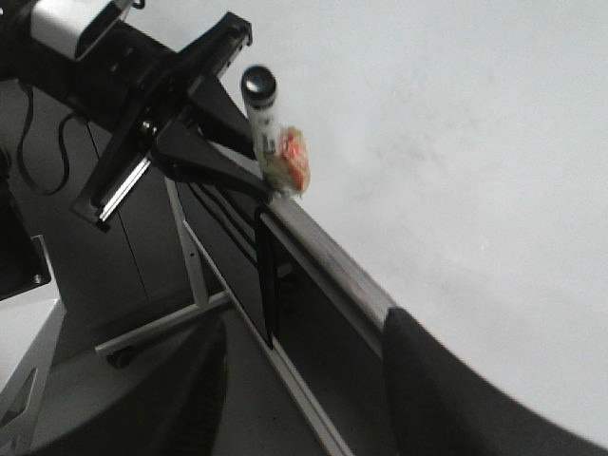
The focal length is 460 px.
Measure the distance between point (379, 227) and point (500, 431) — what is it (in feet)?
0.884

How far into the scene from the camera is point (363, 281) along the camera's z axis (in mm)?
328

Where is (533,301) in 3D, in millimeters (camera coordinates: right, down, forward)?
(123, 46, 256)

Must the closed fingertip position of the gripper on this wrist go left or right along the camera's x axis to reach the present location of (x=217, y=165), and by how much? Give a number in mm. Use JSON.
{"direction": "left", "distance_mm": 51}

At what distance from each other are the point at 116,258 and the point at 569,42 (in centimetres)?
109.7

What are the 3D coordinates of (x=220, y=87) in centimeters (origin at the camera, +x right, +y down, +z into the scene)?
(-5.1, -7.6, 27.3)

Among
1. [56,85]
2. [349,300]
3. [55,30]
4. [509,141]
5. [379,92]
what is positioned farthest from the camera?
[379,92]

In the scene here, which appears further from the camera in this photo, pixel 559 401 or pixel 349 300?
pixel 349 300

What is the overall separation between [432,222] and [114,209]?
19.6 cm

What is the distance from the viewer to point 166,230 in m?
1.158

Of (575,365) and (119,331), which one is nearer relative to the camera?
(575,365)

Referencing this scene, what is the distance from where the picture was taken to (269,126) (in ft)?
0.669

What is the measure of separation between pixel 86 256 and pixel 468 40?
1.032m

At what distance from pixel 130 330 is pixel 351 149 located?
44.10 inches

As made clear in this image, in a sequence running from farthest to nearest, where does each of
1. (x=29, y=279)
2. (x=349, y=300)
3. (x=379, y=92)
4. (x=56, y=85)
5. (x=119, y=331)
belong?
(x=119, y=331)
(x=29, y=279)
(x=379, y=92)
(x=349, y=300)
(x=56, y=85)

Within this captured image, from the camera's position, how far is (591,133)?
10.10 inches

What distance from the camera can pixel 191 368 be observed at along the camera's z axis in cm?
8.4

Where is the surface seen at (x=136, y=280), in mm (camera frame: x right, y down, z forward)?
(-447, 163, 1218)

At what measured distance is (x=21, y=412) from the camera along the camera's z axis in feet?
1.437

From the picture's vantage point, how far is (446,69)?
0.327 meters

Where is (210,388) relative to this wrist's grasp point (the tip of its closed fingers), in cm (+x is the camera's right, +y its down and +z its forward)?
(-2.0, 0.1, -2.6)

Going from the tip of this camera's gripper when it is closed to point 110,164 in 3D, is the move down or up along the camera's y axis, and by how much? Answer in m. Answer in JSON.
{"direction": "up", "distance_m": 0.061}

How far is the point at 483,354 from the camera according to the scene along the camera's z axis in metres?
0.266

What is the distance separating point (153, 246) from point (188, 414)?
1.158 metres

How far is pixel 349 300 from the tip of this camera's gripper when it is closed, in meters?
0.221

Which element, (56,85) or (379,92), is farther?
(379,92)

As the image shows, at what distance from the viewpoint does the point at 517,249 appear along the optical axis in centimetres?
26.8
